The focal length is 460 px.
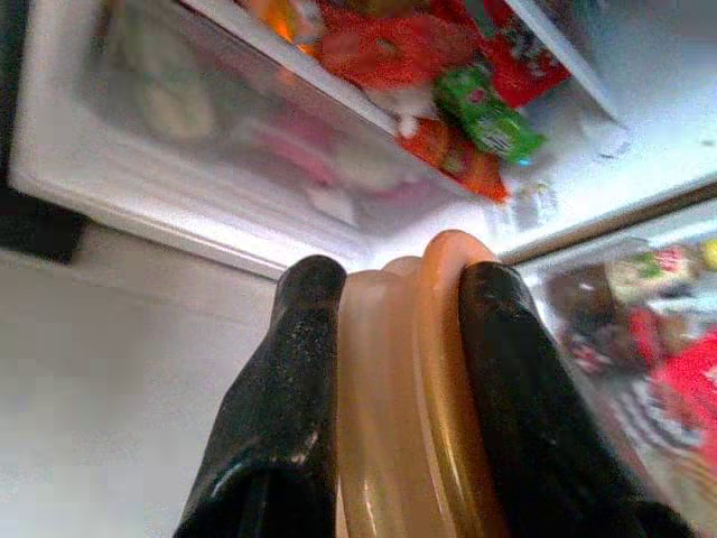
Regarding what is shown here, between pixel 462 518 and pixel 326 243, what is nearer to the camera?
pixel 462 518

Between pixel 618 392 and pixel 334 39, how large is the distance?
1.570 feet

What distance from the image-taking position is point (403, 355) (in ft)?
0.264

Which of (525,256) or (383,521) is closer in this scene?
(383,521)

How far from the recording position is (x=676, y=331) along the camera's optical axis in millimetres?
414

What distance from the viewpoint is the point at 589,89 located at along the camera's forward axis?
53.3cm

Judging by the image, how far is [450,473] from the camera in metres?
0.064

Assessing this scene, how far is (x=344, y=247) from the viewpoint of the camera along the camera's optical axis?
82.3 cm

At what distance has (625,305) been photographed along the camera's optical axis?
0.454 meters

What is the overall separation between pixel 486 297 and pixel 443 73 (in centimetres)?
52.5

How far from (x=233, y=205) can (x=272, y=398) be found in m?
0.687

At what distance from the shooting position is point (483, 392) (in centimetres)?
6.7

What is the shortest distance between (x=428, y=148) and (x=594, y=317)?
289mm

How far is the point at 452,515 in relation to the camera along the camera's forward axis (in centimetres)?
6.3

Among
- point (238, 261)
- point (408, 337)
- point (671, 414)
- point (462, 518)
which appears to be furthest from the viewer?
point (238, 261)

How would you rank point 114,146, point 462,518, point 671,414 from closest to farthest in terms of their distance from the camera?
point 462,518
point 671,414
point 114,146

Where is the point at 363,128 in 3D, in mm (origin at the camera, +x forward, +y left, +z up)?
(609, -5, 186)

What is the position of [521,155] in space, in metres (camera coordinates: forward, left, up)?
(0.601, -0.213, 0.149)

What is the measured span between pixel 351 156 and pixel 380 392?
624 millimetres

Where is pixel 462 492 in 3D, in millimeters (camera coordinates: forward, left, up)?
(62, -14, -31)

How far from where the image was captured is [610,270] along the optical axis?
0.473 m

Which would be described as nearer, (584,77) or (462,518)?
(462,518)

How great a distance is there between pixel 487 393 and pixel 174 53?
1.941ft
